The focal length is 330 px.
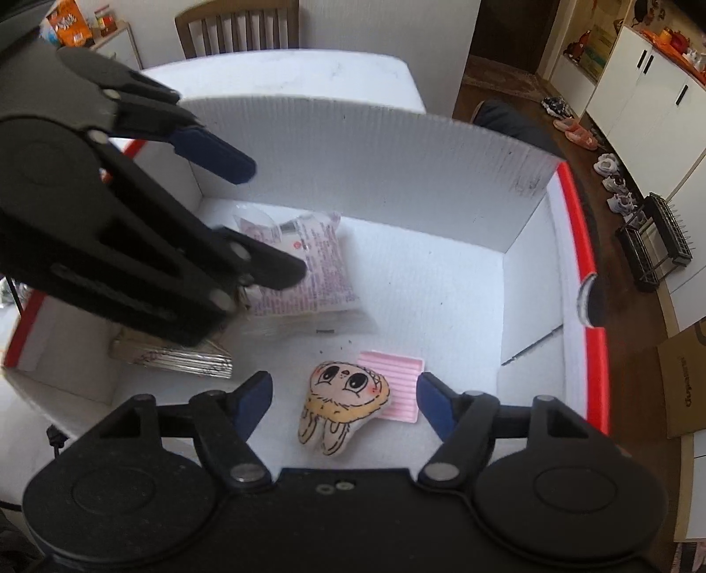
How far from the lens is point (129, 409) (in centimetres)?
7.2

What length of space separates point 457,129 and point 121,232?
183 mm

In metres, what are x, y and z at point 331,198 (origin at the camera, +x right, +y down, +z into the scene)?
(-0.012, -0.081, 0.250)

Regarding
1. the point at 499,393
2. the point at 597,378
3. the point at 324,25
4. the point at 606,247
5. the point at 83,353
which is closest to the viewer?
the point at 597,378

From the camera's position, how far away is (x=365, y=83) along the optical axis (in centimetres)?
37.9

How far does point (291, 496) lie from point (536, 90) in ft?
9.698

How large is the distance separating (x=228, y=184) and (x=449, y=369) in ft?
0.748

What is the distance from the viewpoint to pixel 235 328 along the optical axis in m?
0.220

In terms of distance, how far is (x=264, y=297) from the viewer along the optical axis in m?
0.195

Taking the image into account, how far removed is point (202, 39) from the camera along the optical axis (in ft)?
2.713

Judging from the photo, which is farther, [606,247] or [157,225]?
[606,247]

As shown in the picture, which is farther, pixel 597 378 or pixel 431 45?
pixel 431 45

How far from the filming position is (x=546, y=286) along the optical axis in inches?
6.60

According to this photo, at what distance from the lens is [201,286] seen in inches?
3.24

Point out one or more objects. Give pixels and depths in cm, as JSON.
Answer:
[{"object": "big white box", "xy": [397, 145], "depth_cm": 19.3}, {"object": "shiny silver packet", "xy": [177, 357], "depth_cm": 17.9}]

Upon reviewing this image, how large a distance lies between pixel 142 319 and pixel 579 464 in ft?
0.365

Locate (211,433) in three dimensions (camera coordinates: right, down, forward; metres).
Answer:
(-0.032, 0.031, 0.069)

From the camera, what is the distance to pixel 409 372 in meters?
0.210
